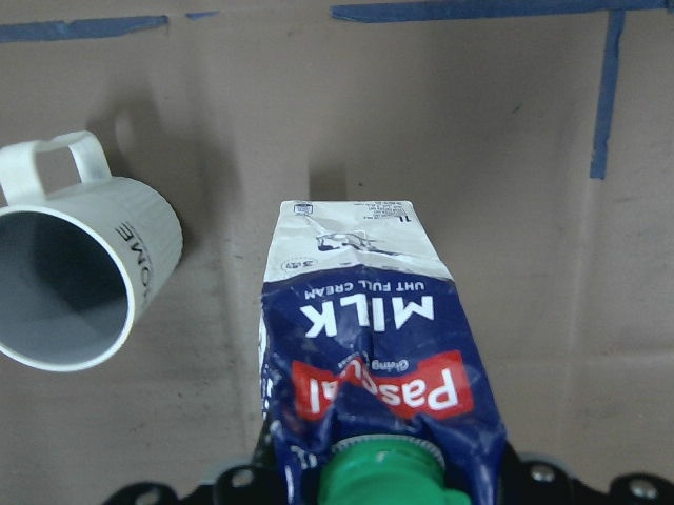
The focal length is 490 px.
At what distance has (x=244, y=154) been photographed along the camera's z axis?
11.62 inches

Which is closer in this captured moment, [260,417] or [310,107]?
[310,107]

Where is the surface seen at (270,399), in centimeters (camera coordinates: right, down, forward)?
(-1.8, 3.9, 13.1)

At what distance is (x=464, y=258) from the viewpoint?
32.4 centimetres

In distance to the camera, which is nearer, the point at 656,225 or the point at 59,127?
the point at 59,127

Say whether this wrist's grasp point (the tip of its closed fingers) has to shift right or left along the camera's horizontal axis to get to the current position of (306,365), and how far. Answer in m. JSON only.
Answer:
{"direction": "left", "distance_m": 0.021}

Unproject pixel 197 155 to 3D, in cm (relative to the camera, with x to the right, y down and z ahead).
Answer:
(-8.5, -6.0, 29.4)

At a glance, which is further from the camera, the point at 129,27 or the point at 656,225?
the point at 656,225

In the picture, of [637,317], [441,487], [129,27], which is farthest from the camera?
[637,317]

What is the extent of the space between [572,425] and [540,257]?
146 mm

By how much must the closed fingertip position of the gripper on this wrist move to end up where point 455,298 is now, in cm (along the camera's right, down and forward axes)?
(2.6, -4.3, 0.0)

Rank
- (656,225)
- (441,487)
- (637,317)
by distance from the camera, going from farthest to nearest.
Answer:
(637,317) > (656,225) > (441,487)

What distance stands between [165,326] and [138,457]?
116 mm

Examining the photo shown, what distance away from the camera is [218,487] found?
107mm

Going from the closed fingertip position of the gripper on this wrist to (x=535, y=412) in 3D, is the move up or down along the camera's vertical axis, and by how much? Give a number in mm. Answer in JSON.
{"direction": "down", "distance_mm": 62}

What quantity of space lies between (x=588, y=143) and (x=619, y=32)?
0.209 feet

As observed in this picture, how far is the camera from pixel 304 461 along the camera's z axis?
117 millimetres

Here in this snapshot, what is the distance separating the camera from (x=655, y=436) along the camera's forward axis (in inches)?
15.02

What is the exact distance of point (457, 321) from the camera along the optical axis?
153 millimetres

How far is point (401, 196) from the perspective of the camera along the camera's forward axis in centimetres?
30.8

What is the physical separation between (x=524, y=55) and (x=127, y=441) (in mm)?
376

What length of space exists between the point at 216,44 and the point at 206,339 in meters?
0.188

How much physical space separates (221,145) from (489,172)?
0.165 meters

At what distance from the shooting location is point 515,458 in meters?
0.122

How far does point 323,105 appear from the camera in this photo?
28.7 cm

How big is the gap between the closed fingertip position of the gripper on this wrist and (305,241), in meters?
0.076

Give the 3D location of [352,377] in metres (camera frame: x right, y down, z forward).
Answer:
(0.004, 0.033, 0.133)
